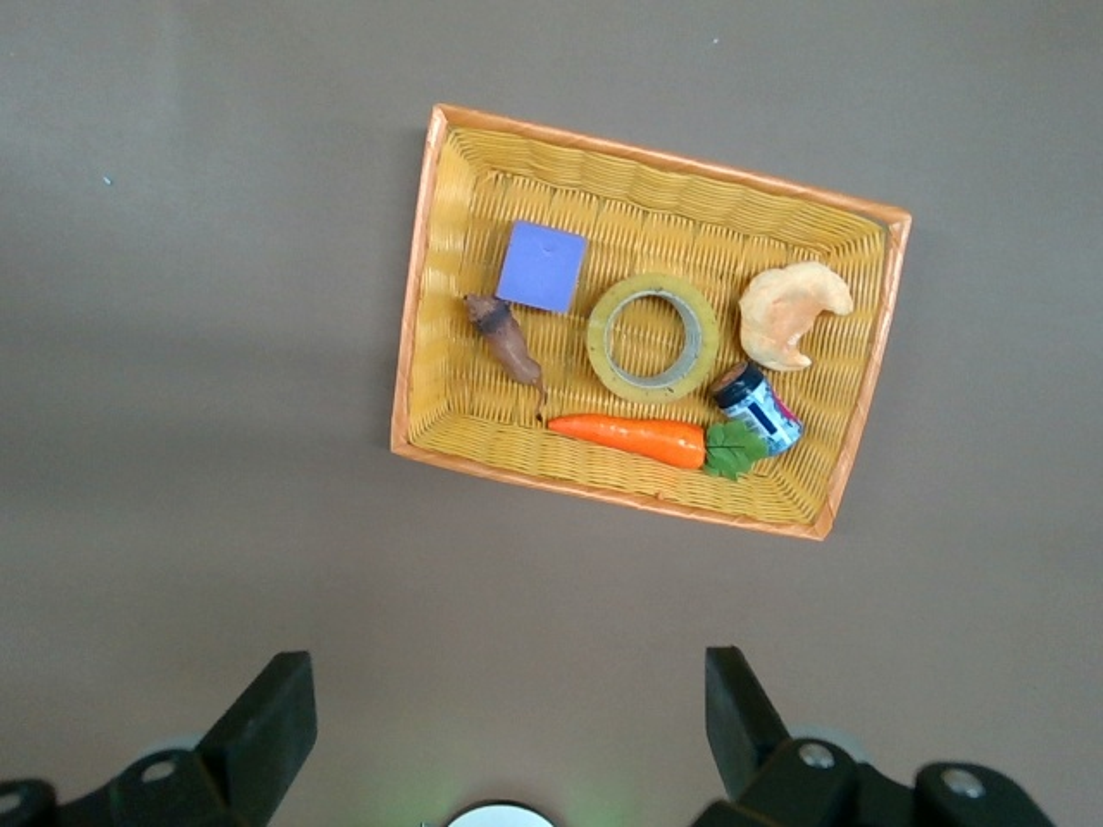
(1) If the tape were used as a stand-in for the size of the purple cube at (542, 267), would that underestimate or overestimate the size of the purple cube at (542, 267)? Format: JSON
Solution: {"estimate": "overestimate"}
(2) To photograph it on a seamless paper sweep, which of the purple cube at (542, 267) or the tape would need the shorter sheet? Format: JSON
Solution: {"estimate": "the purple cube"}
